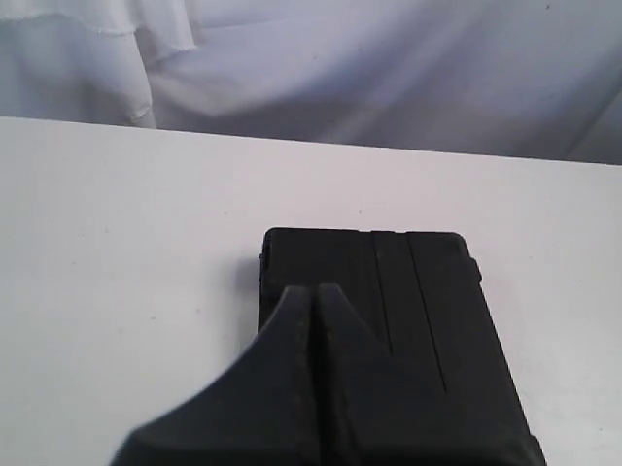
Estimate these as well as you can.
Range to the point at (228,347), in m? 0.47 m from the camera.
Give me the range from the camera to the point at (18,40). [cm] 78 cm.
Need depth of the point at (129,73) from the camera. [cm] Roughly 81 cm.
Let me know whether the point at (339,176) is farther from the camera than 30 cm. yes
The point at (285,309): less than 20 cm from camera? yes
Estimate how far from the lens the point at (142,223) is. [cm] The camera is 57 cm from the point at (142,223).
